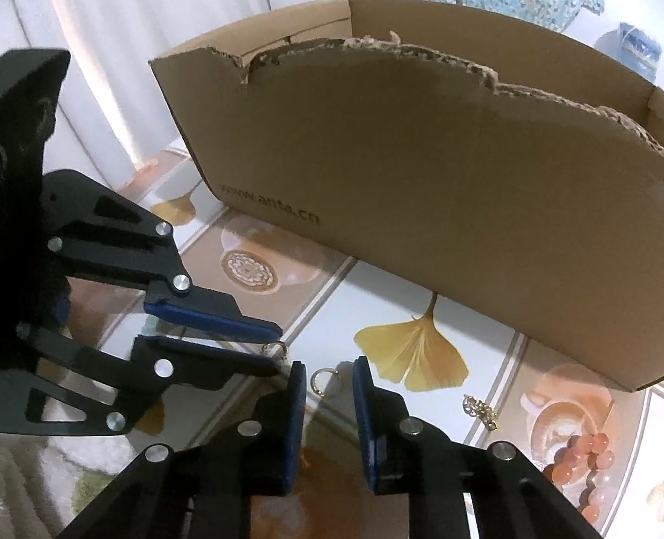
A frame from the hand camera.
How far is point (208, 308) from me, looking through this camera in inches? 5
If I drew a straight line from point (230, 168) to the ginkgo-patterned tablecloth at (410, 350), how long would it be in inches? 5
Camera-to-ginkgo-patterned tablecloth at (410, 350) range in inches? 5
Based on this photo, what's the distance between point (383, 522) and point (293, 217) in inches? 6
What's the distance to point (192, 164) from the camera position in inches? 9
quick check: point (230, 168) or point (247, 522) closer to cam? point (247, 522)
